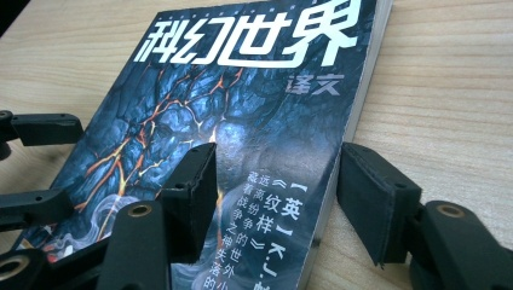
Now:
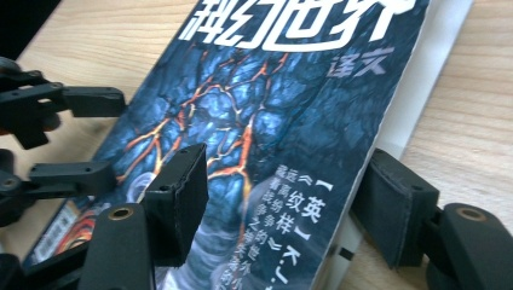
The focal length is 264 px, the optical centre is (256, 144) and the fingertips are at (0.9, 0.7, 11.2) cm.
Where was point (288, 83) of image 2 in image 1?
[247, 96]
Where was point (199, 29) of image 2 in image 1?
[153, 50]
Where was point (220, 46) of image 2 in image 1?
[176, 64]
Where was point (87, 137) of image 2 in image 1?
[41, 166]
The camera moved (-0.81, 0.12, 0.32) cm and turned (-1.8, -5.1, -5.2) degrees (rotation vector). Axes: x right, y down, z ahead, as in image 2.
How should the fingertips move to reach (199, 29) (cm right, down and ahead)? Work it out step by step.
Same point in image 1: (153, 50)
Lens distortion: small, but there's too little parallax to triangulate reliably
Depth ~ 19.6 cm
Right of the camera = (x - centre x) * depth / focal length = (199 - 256) * 19.6 / 264 = -4.2 cm
Down from the camera = (y - centre y) * depth / focal length = (29 - 144) * 19.6 / 264 = -8.5 cm
Offset = (right, down, depth) - fingertips = (-4.2, -8.5, 19.6) - (0.9, 0.7, 11.2) = (-5.1, -9.2, 8.4) cm
Would the fingertips close on that exact spot? no
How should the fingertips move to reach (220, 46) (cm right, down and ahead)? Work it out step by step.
Same point in image 1: (176, 64)
Lens distortion: small
With the camera's turn undone = (176, 64) rotated by (1.8, 5.1, 5.2) degrees = (208, 51)
Parallax in x = 208 - 220 = -12 px
Pixels from centre = 208 - 256 = -48 px
Depth = (focal length * move right - pixels from centre * move ahead) / parallax = (264 * (-0.81) - (-48) * 0.32) / (-12) = (-213.84 - (-15.36)) / (-12) = -198.48 / (-12) = 16.5 cm
Right of the camera = (x - centre x) * depth / focal length = (220 - 256) * 16.5 / 264 = -2.2 cm
Down from the camera = (y - centre y) * depth / focal length = (46 - 144) * 16.5 / 264 = -6.1 cm
Offset = (right, down, depth) - fingertips = (-2.2, -6.1, 16.5) - (0.9, 0.7, 11.2) = (-3.1, -6.8, 5.3) cm
Would the fingertips close on that exact spot? no
